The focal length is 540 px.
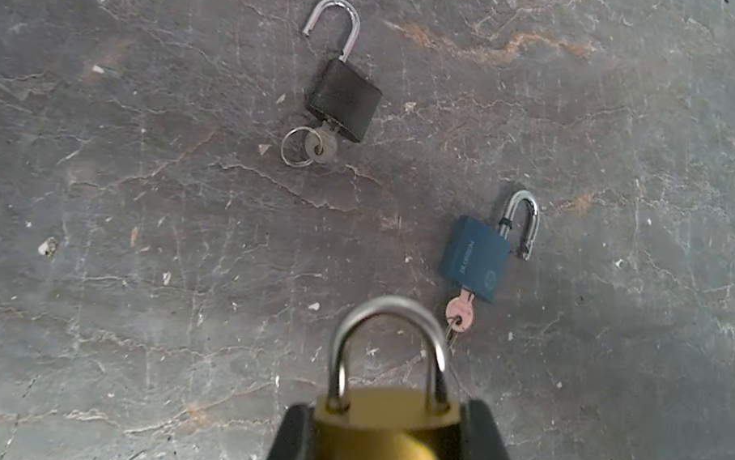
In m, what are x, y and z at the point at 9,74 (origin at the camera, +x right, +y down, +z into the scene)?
(-0.138, -0.057, 0.205)

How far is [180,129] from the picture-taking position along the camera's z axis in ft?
0.781

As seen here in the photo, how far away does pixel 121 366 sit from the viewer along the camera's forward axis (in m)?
0.233

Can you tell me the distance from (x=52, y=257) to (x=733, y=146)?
1.735ft

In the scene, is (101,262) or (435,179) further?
(435,179)

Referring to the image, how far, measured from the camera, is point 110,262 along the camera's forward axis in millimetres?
228

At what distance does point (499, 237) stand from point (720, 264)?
0.270 m

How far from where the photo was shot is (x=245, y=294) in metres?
0.258

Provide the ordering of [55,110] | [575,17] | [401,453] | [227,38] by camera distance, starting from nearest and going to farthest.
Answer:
[401,453] < [55,110] < [227,38] < [575,17]

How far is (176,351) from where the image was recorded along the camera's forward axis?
244 millimetres

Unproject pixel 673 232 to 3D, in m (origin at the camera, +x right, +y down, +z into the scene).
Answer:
(0.243, -0.001, 0.432)

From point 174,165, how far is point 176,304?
0.055 m

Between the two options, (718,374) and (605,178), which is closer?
(605,178)

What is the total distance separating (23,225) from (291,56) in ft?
0.434

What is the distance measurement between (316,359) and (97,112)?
5.76 inches

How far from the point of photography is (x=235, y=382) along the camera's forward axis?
0.847 ft

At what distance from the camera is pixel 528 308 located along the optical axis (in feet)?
1.152

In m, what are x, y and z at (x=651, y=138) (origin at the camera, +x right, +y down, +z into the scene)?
(0.222, -0.069, 0.416)

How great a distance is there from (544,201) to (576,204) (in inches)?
1.26

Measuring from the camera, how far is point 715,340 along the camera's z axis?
18.20 inches

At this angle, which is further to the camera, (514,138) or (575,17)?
(575,17)

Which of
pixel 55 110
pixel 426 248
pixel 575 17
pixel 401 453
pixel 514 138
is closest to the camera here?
pixel 401 453

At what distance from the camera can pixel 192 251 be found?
0.244 meters
